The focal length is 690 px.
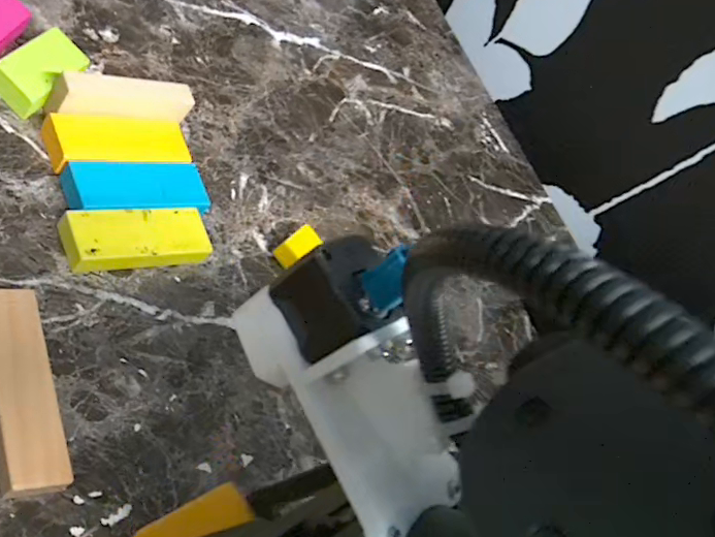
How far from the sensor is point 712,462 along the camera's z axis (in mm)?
143

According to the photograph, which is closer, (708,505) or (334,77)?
(708,505)

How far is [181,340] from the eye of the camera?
37.2 centimetres

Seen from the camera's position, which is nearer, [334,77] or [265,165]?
[265,165]

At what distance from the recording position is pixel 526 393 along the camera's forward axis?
164 mm

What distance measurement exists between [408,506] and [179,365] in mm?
169

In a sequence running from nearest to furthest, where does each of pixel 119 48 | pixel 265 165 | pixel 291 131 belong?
pixel 119 48
pixel 265 165
pixel 291 131

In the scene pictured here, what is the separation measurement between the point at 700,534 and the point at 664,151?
2.333ft

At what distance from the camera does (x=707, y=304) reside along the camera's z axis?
0.785 m

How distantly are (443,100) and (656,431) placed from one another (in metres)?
0.614

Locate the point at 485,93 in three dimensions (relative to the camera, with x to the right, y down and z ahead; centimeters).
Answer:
(10.9, -15.9, 80.8)

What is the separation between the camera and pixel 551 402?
160 mm

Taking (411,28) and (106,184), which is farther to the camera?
(411,28)

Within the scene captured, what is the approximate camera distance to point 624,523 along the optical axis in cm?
14.2

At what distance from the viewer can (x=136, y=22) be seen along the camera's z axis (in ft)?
1.581

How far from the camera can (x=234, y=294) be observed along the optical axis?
16.51 inches

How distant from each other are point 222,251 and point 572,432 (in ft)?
0.994

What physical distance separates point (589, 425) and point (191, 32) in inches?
17.44

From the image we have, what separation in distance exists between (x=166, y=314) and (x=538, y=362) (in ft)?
0.811

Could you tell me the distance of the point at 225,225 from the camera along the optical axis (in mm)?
443

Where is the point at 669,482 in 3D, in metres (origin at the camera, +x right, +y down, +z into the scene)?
(0.049, 0.035, 0.143)

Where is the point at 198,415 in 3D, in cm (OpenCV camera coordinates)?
(-8.0, 7.1, 35.6)

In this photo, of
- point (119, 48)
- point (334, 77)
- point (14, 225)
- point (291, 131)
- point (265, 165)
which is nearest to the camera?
point (14, 225)
